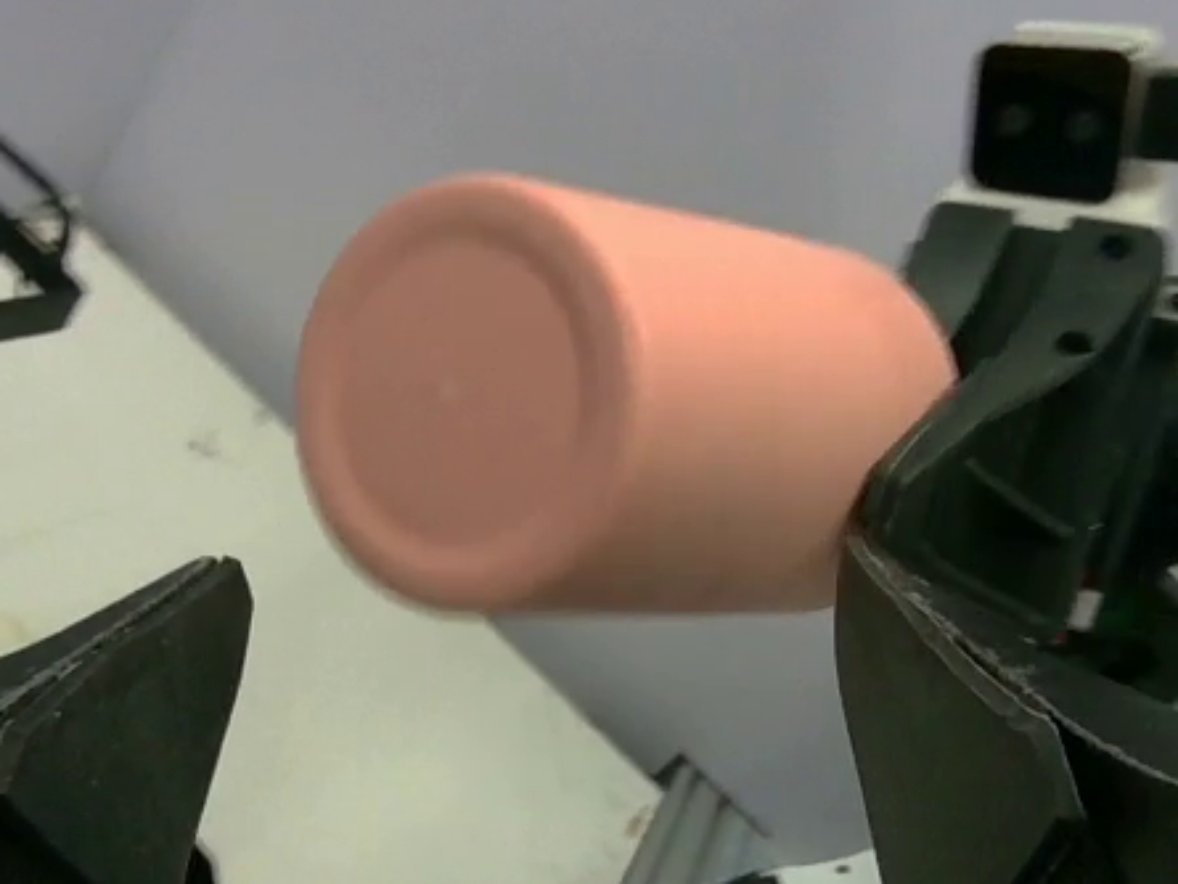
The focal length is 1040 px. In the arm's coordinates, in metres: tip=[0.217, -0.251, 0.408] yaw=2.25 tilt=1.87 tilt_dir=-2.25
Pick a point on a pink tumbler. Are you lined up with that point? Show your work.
Pink tumbler: pixel (599, 406)
Spot straight below the gripper: (528, 620)
Error right in the image ≈ -0.008 m, after correcting for the viewing angle (in raw pixels, the point is right of the landing spot)
Error up in the image ≈ 0.013 m
Image right, in the arm's axes = (cos(yaw), sin(yaw)) = (cos(2.25), sin(2.25)) = (-0.628, 0.778)
Image up, in the arm's axes = (-sin(yaw), cos(yaw)) = (-0.778, -0.628)
Move = error right × image right + error up × image up = -0.008 × (-0.628, 0.778) + 0.013 × (-0.778, -0.628) = (-0.005, -0.014) m
New position = tip + move = (0.217, -0.251) + (-0.005, -0.014) = (0.212, -0.265) m
Length of the move = √((-0.005)² + (-0.014)²) = 0.015 m
Lined up (within 0.02 m)? 0.015 < 0.02, so yes
